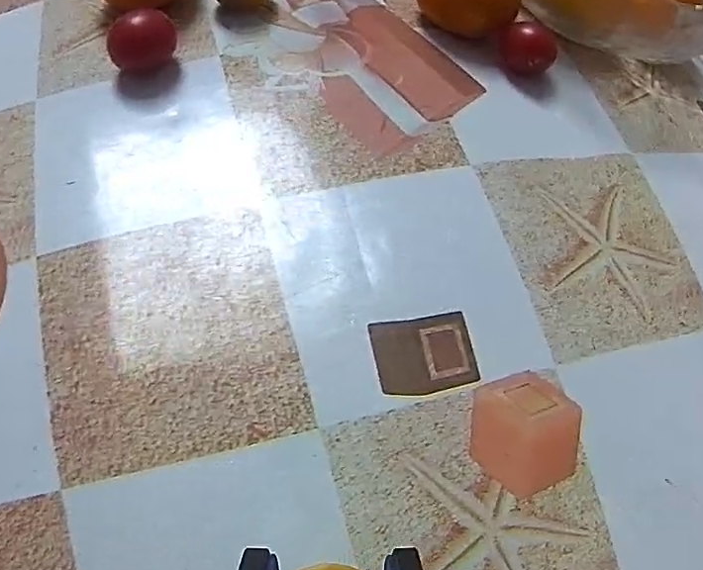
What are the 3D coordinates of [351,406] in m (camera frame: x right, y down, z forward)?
(0.000, 0.029, 0.143)

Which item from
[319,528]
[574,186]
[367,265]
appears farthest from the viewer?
[574,186]

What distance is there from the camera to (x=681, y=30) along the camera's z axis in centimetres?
18.2

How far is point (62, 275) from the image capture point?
6.00 inches

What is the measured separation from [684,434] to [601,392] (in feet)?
0.094

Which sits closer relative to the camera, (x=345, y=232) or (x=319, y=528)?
(x=319, y=528)

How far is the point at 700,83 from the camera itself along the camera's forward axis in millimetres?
224

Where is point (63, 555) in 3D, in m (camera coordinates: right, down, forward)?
(-0.067, 0.060, 0.119)

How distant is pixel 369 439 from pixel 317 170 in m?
0.079

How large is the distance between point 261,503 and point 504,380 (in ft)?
0.220

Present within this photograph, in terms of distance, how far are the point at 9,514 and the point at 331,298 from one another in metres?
0.097

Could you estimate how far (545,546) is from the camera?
13.1 centimetres

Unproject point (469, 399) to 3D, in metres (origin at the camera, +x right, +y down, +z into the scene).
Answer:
(0.029, 0.028, 0.146)

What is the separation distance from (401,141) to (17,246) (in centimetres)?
11.6

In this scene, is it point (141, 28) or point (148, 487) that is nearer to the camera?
point (148, 487)

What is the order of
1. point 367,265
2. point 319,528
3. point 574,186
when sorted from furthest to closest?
point 574,186 → point 367,265 → point 319,528

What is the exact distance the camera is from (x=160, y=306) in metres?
0.150

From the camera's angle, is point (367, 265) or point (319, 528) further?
point (367, 265)

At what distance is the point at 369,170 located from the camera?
0.176m

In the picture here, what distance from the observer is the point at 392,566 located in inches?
4.29

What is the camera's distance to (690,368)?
15.7 centimetres

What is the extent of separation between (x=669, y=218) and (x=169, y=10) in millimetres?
189

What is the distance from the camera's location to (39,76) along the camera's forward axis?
0.188 meters
